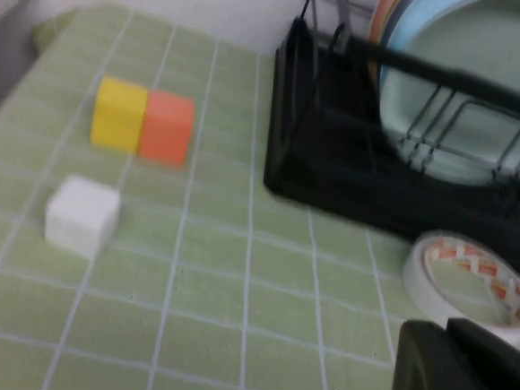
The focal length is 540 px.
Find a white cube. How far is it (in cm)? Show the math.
Position in the image: (82, 216)
Endpoints: (66, 250), (95, 181)
Size in the image = sqrt((95 - 66)^2 + (250 - 181)^2) = 75 px
Physical size: about 4.8 cm
Distance from the camera = focal length * physical size / size in the image = 540 * 4.8 / 75 = 34.6 cm
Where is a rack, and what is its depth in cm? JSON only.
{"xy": [323, 171], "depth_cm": 43.5}
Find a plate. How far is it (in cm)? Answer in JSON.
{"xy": [455, 49], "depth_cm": 47.9}
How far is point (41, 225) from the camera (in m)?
0.347
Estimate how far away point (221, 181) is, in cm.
44.2
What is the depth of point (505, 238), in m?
0.456
